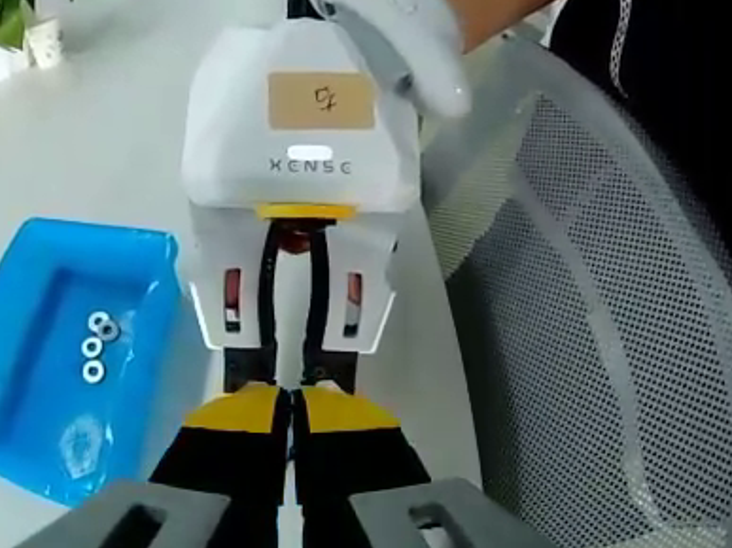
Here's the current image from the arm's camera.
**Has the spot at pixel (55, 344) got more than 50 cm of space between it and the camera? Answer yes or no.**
no

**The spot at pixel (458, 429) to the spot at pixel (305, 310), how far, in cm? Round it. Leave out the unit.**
13

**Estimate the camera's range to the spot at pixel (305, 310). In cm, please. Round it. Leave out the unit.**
26

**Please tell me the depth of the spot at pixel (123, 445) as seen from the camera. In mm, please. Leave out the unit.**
164

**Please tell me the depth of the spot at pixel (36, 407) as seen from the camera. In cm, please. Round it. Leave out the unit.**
17

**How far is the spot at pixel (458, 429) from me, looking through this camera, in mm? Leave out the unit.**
232

